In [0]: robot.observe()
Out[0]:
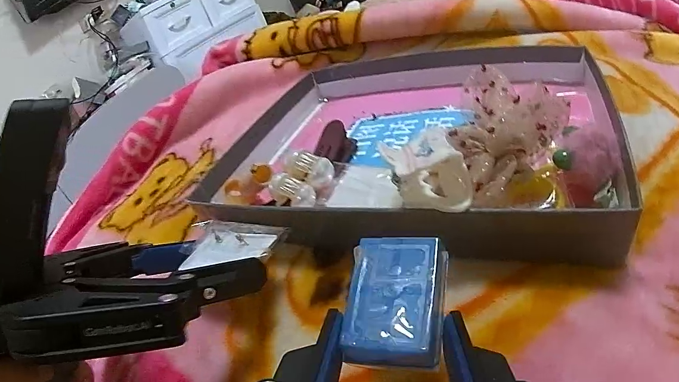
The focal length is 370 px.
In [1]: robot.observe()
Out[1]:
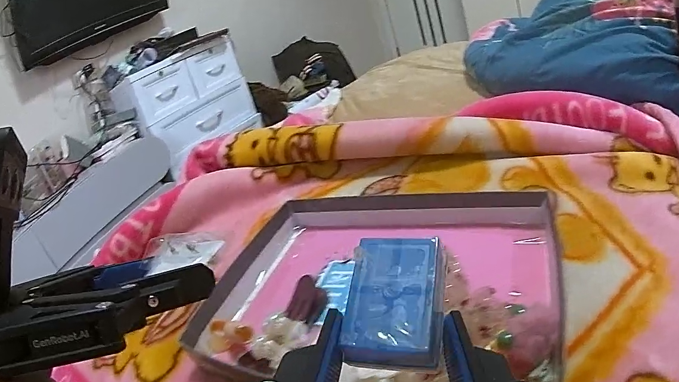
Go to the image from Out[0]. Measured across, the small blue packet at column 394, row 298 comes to 3.0 centimetres.
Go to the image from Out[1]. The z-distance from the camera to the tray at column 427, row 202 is 38.6 centimetres.
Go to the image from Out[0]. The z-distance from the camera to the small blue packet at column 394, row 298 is 11.1 centimetres.
